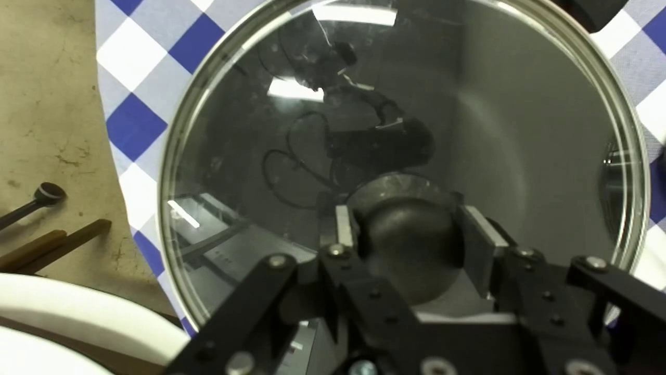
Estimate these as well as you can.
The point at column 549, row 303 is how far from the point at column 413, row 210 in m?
I'd say 0.066m.
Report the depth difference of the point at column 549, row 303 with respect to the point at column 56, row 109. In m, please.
That's about -1.014m.
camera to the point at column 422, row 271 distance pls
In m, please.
It's about 0.154m away.
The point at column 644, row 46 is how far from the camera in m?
Maybe 0.281m.
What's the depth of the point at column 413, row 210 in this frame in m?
That's 0.155m.
